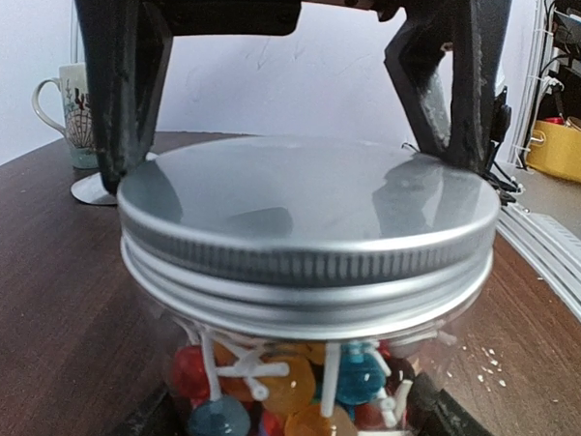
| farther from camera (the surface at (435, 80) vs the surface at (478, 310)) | The surface at (478, 310). |
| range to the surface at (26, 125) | 0.460 m. |
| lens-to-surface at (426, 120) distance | 0.096 m. |
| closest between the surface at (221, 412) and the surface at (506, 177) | The surface at (221, 412). |
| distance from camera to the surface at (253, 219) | 0.044 m. |
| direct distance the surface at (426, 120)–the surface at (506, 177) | 0.527 m. |
